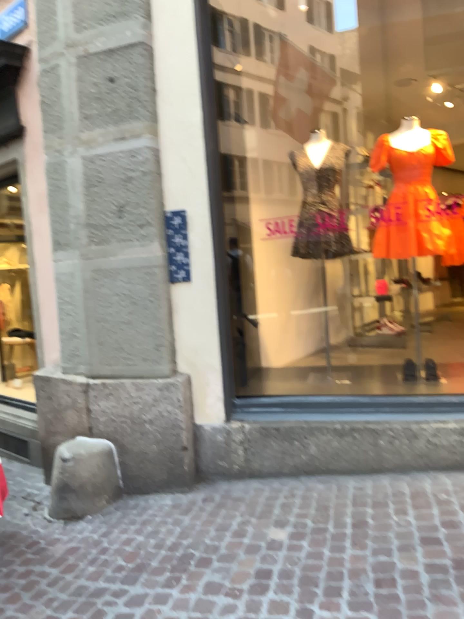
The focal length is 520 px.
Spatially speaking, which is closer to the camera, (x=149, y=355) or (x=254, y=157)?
(x=149, y=355)

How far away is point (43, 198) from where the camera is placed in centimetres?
379

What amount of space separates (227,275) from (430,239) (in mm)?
1323

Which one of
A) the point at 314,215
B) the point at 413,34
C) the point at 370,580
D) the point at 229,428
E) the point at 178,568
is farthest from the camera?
the point at 413,34

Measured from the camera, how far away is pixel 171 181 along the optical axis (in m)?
3.23

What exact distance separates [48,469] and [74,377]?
80cm

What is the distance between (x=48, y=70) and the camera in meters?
3.36

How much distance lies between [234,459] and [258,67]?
10.2ft

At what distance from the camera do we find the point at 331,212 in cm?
355

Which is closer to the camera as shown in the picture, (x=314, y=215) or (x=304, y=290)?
(x=314, y=215)

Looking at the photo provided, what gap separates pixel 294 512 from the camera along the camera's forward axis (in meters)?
2.76

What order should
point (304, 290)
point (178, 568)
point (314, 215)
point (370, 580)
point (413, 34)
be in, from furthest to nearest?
point (304, 290) → point (413, 34) → point (314, 215) → point (178, 568) → point (370, 580)

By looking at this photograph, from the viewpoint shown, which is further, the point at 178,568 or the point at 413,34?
the point at 413,34

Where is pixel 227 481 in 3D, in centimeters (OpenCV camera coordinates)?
(-4, 110, 327)

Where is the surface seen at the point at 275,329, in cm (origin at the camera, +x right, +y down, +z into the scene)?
(38, 19, 458)

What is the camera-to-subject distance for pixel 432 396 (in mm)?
3115

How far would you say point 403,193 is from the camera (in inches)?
134

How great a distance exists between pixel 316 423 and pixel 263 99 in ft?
9.01

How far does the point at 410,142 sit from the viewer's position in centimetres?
336

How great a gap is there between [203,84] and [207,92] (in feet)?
0.20

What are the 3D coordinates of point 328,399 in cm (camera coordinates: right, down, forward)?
(60, 57, 325)

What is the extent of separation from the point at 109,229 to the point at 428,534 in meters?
2.45

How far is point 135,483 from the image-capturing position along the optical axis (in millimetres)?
3344
